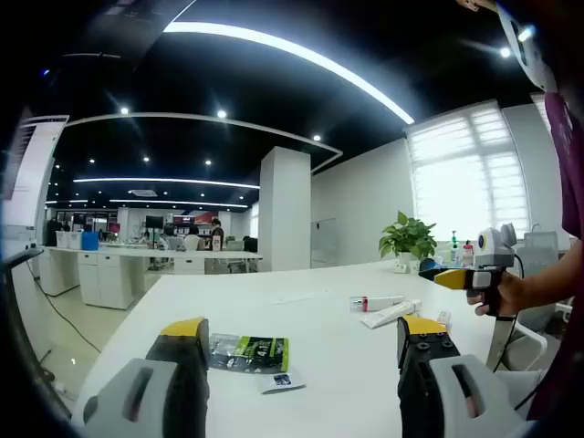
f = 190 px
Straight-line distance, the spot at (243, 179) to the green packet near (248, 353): 16 ft.
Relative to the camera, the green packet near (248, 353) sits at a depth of 1 ft.
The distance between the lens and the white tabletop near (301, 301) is 2 ft.
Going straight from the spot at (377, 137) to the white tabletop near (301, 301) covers 11 ft.
